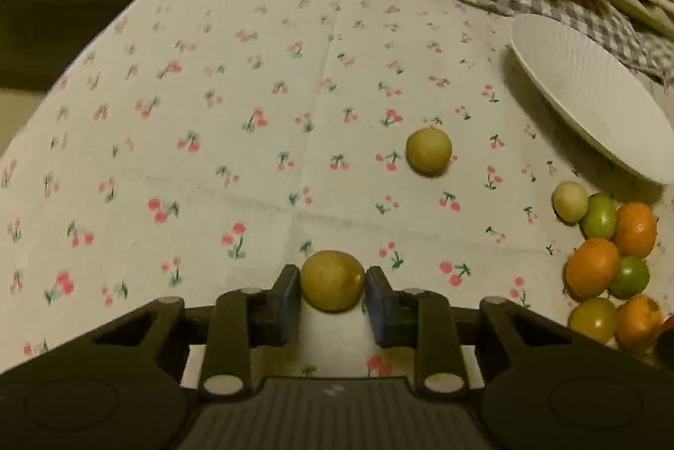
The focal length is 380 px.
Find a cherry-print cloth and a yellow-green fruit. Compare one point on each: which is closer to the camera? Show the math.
Cherry-print cloth: pixel (227, 135), depth ≈ 20.6 cm
Yellow-green fruit: pixel (331, 278), depth ≈ 14.8 cm
Comparison: 14.8 < 20.6
Closer: yellow-green fruit
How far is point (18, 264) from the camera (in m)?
0.137
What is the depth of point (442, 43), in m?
0.304
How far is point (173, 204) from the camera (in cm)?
17.6
